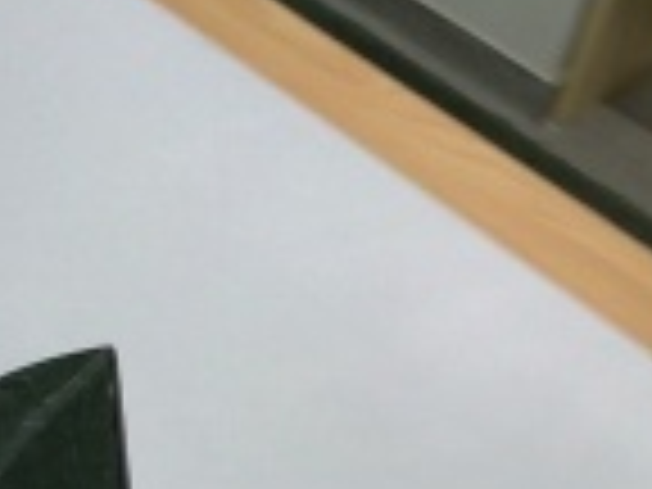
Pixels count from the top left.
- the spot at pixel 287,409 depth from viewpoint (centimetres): 38
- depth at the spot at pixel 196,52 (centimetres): 55
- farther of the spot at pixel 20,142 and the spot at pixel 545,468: spot at pixel 20,142
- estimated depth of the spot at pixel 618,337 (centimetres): 44
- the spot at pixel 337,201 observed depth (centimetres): 47
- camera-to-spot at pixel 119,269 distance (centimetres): 42
